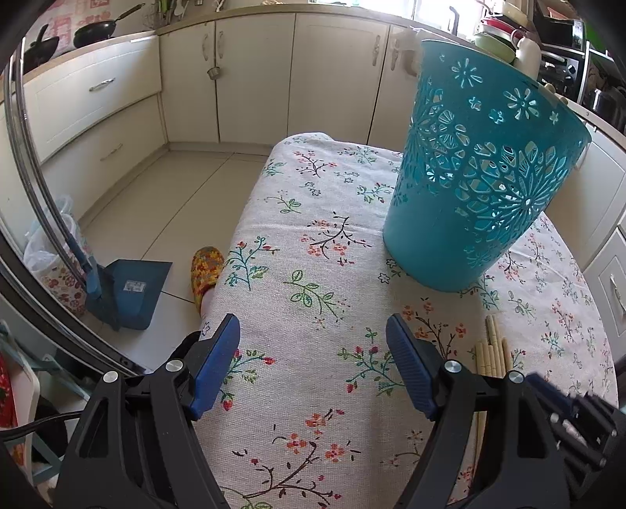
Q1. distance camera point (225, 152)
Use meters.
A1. roughly 1.145 meters

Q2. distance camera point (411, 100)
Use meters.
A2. roughly 0.773 meters

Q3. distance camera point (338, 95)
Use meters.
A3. roughly 0.833 meters

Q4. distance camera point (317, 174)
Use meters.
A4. roughly 0.247 meters

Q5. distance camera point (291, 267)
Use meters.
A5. roughly 0.165 meters

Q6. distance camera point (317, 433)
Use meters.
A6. roughly 0.097 meters

